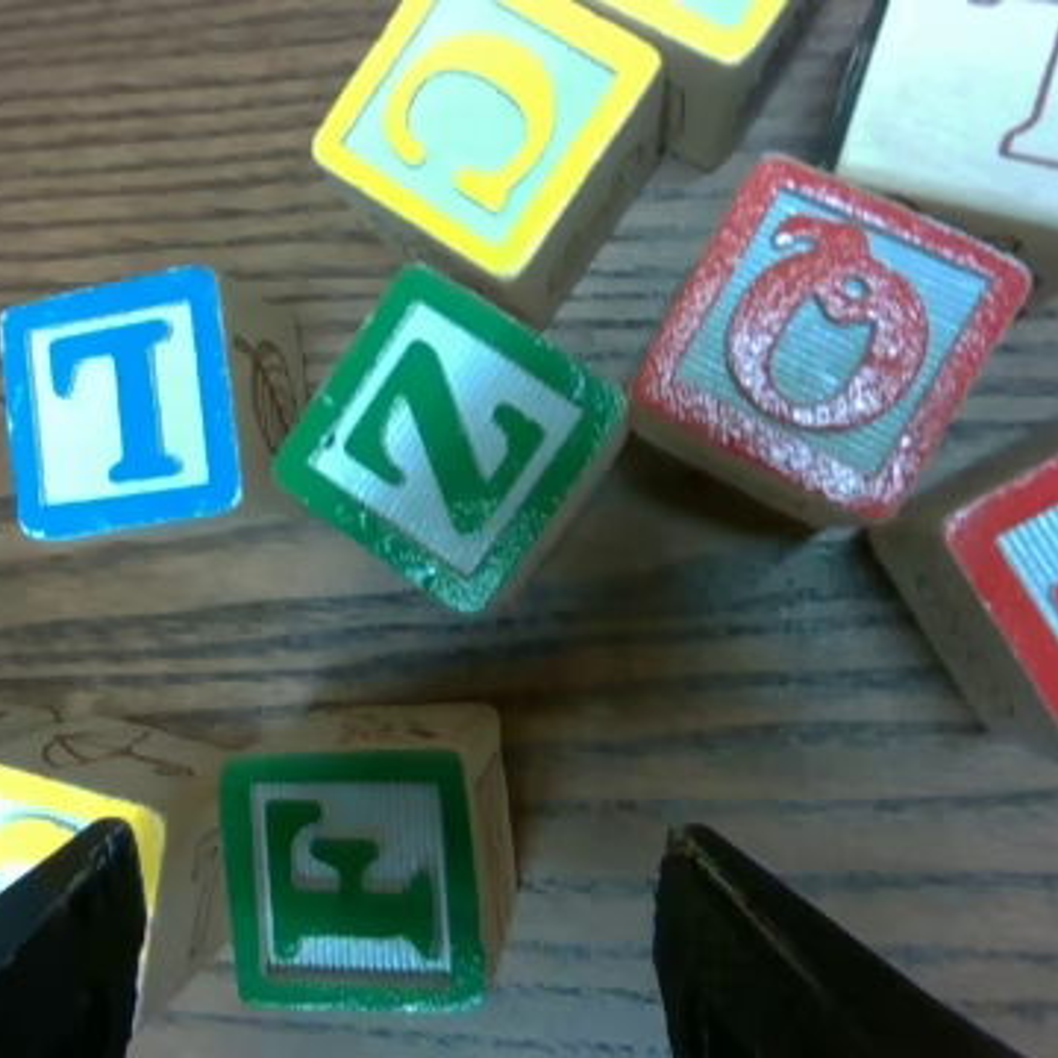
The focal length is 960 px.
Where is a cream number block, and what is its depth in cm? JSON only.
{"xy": [1021, 101], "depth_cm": 9.3}
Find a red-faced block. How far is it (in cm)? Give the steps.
Position in the image: (844, 310)
Edge pixels: (693, 271), (951, 418)
Size in the image = sqrt((951 - 693)**2 + (418 - 271)**2) = 297 px
Physical size ~ 2.9 cm
Distance = focal length * physical size / size in the image = 960 * 2.9 / 297 = 9.4 cm
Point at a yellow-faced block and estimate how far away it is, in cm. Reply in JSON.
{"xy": [492, 136], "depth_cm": 10.5}
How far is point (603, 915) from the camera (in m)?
0.13
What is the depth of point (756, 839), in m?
0.13
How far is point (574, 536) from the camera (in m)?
0.13
